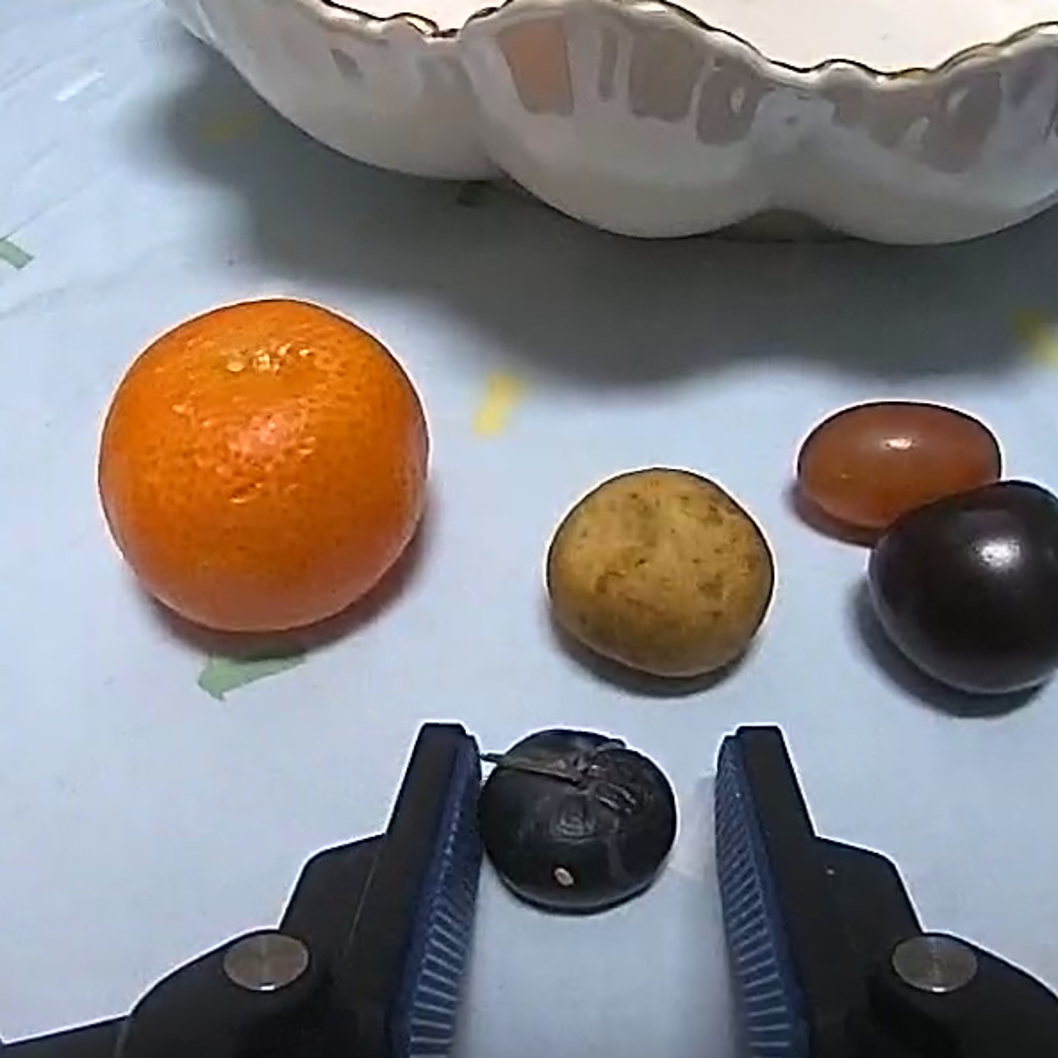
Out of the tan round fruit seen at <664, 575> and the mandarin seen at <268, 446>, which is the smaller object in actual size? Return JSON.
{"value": "tan round fruit"}
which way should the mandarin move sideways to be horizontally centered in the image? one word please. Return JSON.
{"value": "right"}
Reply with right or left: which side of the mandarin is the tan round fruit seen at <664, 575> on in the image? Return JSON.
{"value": "right"}
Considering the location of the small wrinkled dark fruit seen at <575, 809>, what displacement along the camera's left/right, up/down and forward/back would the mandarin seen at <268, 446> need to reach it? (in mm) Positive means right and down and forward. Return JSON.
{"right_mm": 37, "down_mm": 40, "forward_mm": -11}
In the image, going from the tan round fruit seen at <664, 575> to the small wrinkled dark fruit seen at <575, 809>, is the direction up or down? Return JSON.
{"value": "down"}
